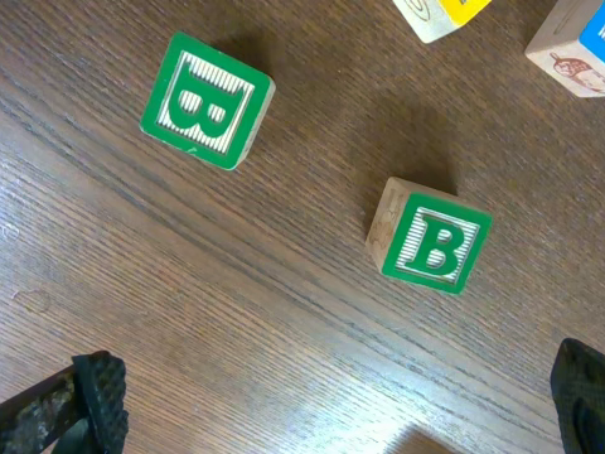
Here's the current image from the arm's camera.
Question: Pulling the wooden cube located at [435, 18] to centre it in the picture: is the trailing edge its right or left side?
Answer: Right

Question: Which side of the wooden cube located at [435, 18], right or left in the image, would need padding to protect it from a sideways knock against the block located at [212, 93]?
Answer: Left

